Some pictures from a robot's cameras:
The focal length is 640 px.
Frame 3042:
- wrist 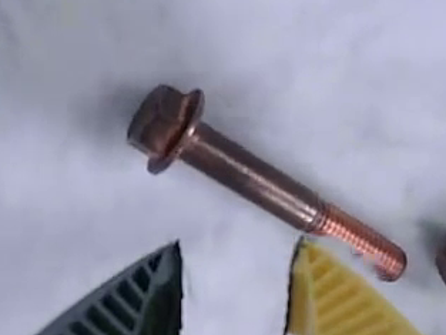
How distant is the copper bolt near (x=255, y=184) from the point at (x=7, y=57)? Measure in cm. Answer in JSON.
{"estimate_cm": 6.1}
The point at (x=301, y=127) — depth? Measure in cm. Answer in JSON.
{"estimate_cm": 15.2}
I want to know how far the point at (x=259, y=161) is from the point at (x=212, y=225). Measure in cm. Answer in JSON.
{"estimate_cm": 2.0}
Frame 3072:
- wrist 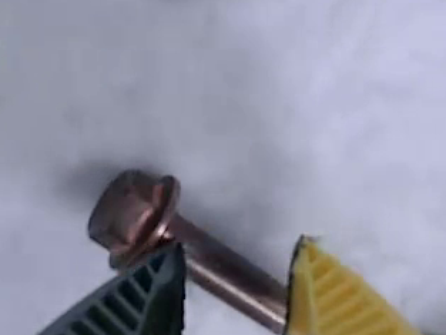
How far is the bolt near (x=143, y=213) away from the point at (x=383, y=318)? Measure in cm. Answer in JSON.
{"estimate_cm": 4.6}
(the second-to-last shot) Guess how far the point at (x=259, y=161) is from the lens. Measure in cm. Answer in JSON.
{"estimate_cm": 14.9}
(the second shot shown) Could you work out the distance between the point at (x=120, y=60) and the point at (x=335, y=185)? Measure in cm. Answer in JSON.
{"estimate_cm": 4.9}
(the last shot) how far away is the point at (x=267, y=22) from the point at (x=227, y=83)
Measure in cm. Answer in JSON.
{"estimate_cm": 1.3}
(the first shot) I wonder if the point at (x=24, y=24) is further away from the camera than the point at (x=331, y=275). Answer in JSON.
{"estimate": true}
